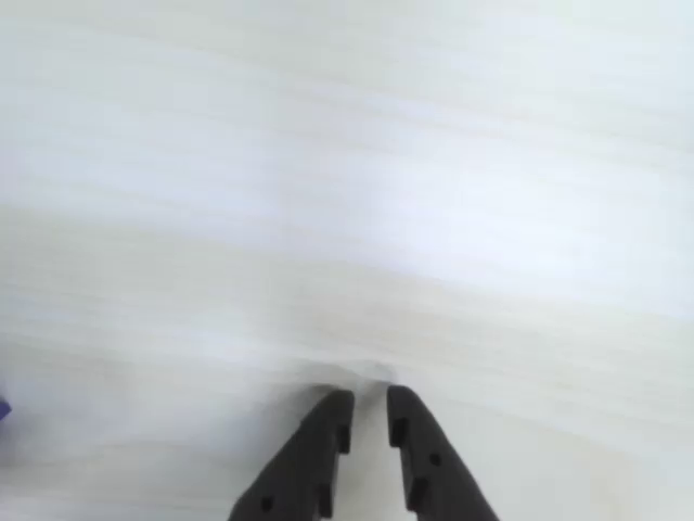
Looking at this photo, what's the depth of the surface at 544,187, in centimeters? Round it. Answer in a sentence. From where the picture was taken, the surface at 544,187 is about 12 centimeters away.
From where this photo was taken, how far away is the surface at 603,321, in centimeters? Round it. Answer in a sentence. The surface at 603,321 lies at roughly 12 centimeters from the camera.
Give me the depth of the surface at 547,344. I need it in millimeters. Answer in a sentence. The surface at 547,344 is at a depth of 120 millimeters.
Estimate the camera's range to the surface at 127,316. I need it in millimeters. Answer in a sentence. The z-distance from the camera to the surface at 127,316 is 117 millimeters.
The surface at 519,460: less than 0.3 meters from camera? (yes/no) yes
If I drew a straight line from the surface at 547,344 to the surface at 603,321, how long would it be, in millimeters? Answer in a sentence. Taking depth into account, the surface at 547,344 and the surface at 603,321 are 20 millimeters apart.
